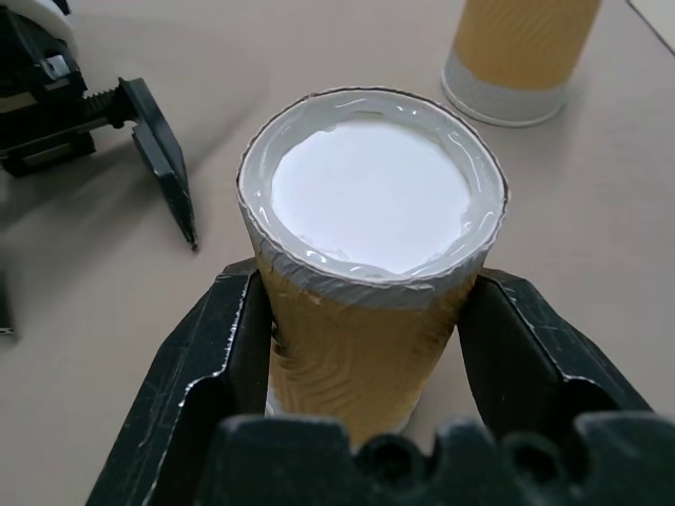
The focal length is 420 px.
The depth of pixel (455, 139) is 8.7 centimeters.
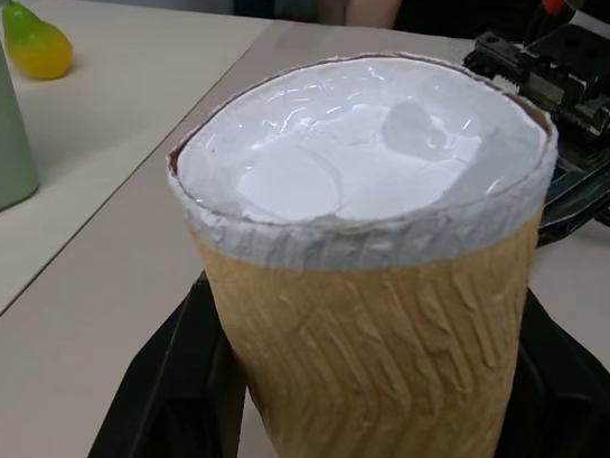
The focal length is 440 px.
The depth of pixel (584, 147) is 17.5 centimeters.
